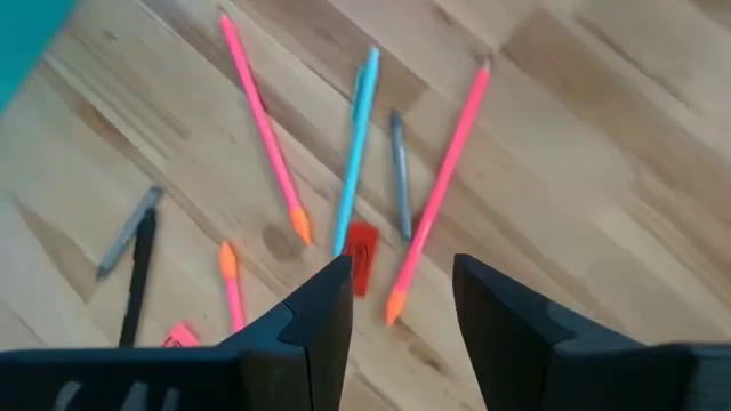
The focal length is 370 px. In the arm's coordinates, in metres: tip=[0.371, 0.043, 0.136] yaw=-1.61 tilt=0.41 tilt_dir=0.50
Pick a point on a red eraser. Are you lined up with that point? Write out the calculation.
Red eraser: pixel (361, 243)
Going straight down, the gripper lands at: (434, 230)
Gap right in the picture: about -0.050 m
Gap up in the picture: about -0.010 m
Picture right, in the arm's axes = (cos(yaw), sin(yaw)) = (cos(-1.61), sin(-1.61)) = (-0.039, -0.999)
Picture up, in the arm's axes = (-sin(yaw), cos(yaw)) = (0.999, -0.039)
Move = gap right * picture right + gap up * picture up = -0.050 * (-0.039, -0.999) + (-0.010) * (0.999, -0.039) = (-0.008, 0.050) m
New position = tip + move = (0.371, 0.043) + (-0.008, 0.050) = (0.363, 0.093) m
Distance to move = sqrt((-0.008)^2 + 0.050^2) = 0.051 m
Lined up (within 0.02 m)? 0.051 >= 0.02, so no
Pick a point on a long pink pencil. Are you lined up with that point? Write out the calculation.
Long pink pencil: pixel (400, 292)
Going straight down, the gripper lands at: (434, 230)
Gap right in the picture: about -0.022 m
Gap up in the picture: about -0.042 m
Picture right, in the arm's axes = (cos(yaw), sin(yaw)) = (cos(-1.61), sin(-1.61)) = (-0.039, -0.999)
Picture up, in the arm's axes = (-sin(yaw), cos(yaw)) = (0.999, -0.039)
Move = gap right * picture right + gap up * picture up = -0.022 * (-0.039, -0.999) + (-0.042) * (0.999, -0.039) = (-0.041, 0.024) m
New position = tip + move = (0.371, 0.043) + (-0.041, 0.024) = (0.330, 0.067) m
Distance to move = sqrt((-0.041)^2 + 0.024^2) = 0.048 m
Lined up (within 0.02 m)? 0.048 >= 0.02, so no
